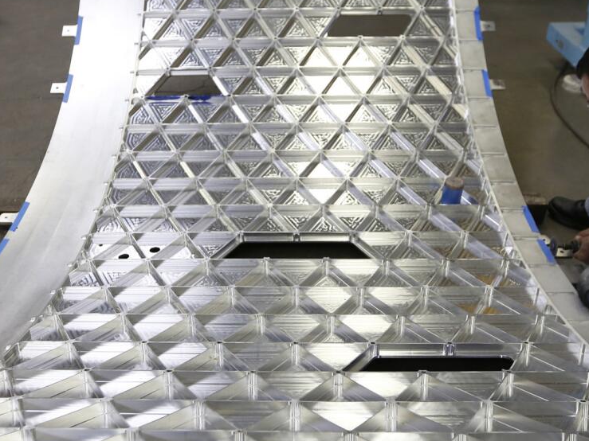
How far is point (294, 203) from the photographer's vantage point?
244cm

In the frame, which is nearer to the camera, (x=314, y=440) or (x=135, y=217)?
(x=314, y=440)

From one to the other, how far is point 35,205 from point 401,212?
141cm

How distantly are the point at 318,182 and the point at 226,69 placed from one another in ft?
2.48

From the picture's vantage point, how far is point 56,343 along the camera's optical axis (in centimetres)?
178

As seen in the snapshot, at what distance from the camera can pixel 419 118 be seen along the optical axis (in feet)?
8.89

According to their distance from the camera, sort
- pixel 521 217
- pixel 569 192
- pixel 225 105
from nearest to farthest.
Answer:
pixel 521 217 < pixel 225 105 < pixel 569 192

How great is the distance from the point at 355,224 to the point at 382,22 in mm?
2252

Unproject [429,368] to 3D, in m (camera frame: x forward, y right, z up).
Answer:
(2.01, 0.44, -0.49)

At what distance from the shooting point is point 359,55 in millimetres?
2881

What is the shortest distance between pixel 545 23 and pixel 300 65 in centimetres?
332

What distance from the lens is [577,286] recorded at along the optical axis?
8.24 ft

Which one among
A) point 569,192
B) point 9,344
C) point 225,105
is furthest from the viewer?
point 569,192

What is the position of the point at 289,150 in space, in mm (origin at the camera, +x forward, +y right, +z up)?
(2598, -21, 288)

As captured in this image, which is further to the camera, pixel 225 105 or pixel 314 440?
pixel 225 105

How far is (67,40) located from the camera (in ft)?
16.1

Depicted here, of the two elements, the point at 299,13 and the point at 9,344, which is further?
the point at 299,13

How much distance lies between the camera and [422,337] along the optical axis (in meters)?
1.85

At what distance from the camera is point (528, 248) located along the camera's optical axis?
2.19 metres

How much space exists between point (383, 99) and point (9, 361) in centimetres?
184

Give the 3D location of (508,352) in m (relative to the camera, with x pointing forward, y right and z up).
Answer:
(1.81, 0.63, -0.39)

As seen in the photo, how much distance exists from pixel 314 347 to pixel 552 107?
303cm

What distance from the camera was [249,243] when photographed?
7.79ft
